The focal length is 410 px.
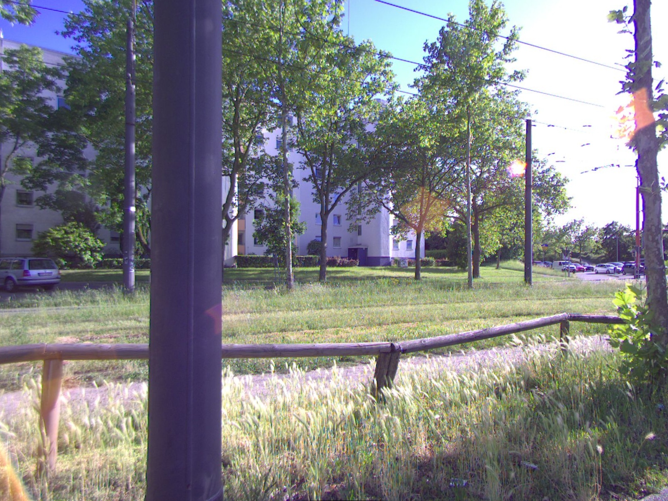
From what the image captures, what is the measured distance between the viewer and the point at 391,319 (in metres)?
9.05

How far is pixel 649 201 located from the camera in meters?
4.19

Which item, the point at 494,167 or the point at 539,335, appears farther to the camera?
the point at 494,167

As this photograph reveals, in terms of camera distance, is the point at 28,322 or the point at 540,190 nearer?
the point at 28,322

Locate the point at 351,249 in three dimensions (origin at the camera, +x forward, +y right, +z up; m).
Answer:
(54.36, 2.36, 0.11)

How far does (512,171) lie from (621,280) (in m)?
27.5

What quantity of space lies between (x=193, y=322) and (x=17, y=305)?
15.0ft

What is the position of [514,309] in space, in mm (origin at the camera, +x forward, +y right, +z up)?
(10556, 4707, -1482)

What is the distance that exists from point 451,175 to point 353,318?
76.5 ft

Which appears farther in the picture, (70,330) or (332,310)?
(332,310)

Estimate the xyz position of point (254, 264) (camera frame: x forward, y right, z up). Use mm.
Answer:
(37655, -7192, -1288)

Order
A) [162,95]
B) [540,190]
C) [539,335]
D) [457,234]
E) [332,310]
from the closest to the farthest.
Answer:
[162,95] → [539,335] → [332,310] → [540,190] → [457,234]

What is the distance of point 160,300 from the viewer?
11.0 m

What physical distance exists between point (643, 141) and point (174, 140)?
4653mm

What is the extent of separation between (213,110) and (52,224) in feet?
139

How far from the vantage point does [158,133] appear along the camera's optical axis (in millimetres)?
1809

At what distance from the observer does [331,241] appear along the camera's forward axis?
52.7 metres

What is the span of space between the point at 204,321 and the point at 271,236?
95.8 ft

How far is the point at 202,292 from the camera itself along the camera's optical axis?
1367 centimetres

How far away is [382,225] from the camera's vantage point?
5196 centimetres

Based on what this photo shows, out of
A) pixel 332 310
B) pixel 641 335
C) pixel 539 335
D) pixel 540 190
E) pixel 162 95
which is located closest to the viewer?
pixel 162 95

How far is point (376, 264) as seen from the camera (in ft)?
148

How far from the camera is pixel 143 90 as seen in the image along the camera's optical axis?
1.84 m
